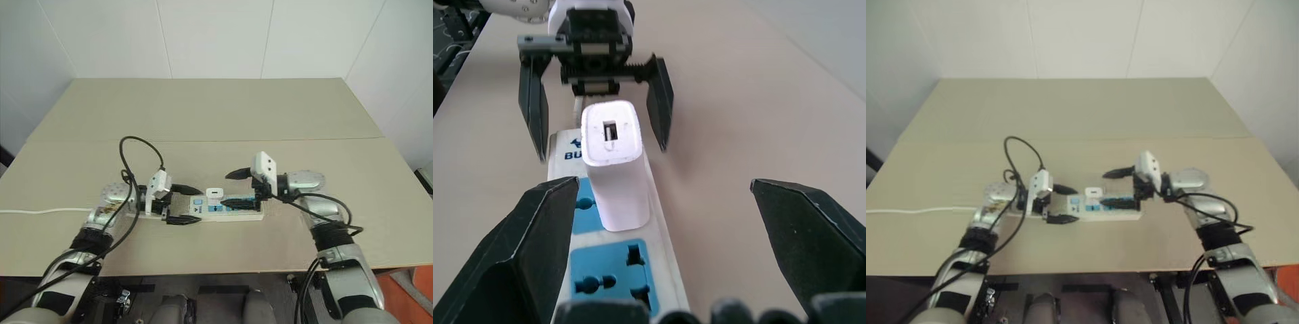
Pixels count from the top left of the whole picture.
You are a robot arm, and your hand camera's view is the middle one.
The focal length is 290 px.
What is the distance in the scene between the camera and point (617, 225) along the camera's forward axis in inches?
5.31

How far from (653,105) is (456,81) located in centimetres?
22.2

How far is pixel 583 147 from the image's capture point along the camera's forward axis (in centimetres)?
12.0

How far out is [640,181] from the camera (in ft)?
0.41

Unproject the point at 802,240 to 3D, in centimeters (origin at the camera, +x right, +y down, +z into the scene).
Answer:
(4.0, 2.0, 7.6)

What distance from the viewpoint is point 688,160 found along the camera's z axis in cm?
20.8

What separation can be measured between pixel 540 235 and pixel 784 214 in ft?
0.22

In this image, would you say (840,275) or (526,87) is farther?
(526,87)

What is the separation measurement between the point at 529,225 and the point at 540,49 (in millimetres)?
148

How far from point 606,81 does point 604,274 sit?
0.450ft

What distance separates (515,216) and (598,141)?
0.198ft

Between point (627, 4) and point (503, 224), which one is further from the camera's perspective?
point (627, 4)

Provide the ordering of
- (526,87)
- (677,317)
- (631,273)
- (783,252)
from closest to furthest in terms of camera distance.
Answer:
(677,317), (783,252), (631,273), (526,87)

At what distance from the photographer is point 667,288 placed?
0.396ft

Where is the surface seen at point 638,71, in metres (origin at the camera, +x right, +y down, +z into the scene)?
(-0.008, -0.065, 0.204)

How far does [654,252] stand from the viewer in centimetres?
13.1

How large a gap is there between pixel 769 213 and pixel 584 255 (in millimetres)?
80

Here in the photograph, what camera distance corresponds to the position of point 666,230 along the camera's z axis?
0.14 meters

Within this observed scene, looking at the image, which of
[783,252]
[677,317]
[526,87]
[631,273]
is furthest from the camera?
[526,87]

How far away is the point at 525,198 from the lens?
73 mm

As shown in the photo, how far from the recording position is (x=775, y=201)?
0.09 meters

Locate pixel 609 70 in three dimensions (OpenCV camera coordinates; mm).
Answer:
(-28, -65, 201)

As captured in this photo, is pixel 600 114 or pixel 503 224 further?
pixel 600 114
